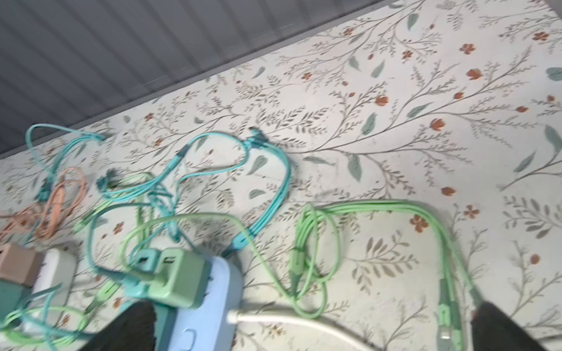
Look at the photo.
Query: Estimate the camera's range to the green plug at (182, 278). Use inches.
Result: About 12.4 inches
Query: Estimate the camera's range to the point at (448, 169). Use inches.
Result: About 12.3 inches
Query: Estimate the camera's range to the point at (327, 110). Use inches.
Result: About 16.5 inches
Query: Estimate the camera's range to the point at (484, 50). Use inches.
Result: About 13.7 inches
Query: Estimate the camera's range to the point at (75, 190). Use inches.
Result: About 23.0 inches
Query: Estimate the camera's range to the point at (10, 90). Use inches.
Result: About 26.5 inches
